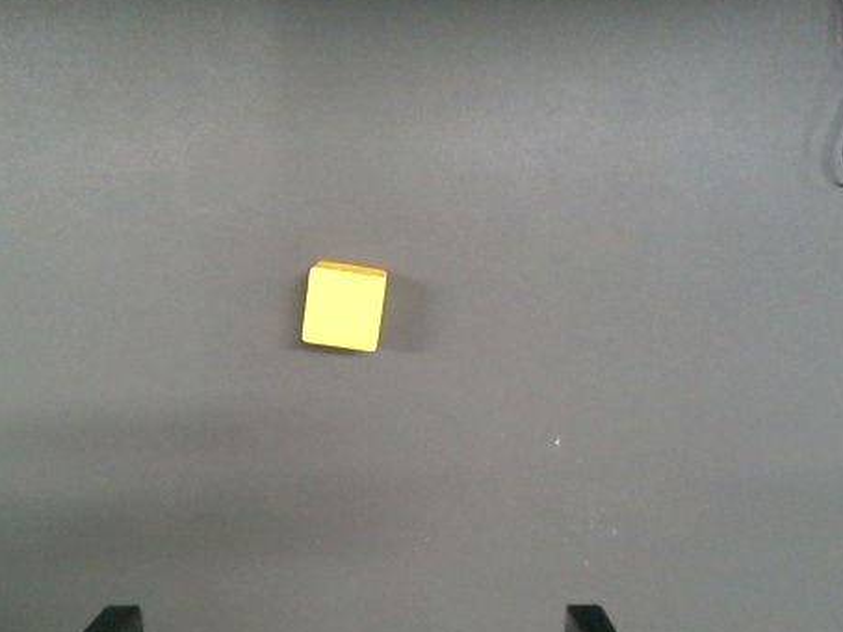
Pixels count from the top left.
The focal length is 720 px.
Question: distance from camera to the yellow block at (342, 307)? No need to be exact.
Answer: Approx. 47 centimetres.

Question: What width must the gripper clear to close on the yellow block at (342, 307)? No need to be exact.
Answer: Approx. 5 centimetres.

